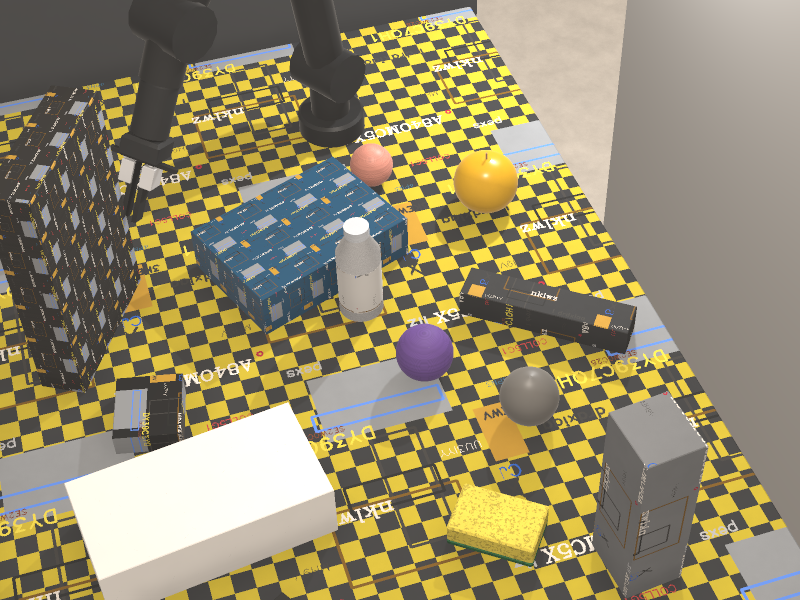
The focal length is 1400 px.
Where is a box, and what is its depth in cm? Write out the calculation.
Pixel: (647, 493)
Edge pixels: (599, 488), (696, 501)
Size in the image = √((696 - 599)² + (501 - 488)²) = 98 px
Real size ≈ 9.7 cm
Distance = focal length · real size / size in the image = 1400 · 9.7 / 98 = 138.6 cm
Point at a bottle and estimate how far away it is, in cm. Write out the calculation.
Pixel: (359, 272)
Edge pixels: (337, 270), (381, 268)
Size in the image = √((381 - 337)² + (270 - 268)²) = 44 px
Real size ≈ 5.2 cm
Distance = focal length · real size / size in the image = 1400 · 5.2 / 44 = 165.5 cm
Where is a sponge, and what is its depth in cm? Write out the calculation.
Pixel: (497, 525)
Edge pixels: (453, 512), (542, 537)
Size in the image = √((542 - 453)² + (537 - 512)²) = 92 px
Real size ≈ 9.6 cm
Distance = focal length · real size / size in the image = 1400 · 9.6 / 92 = 146.1 cm
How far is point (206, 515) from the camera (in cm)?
141.2
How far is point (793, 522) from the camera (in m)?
2.109
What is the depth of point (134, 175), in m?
1.677
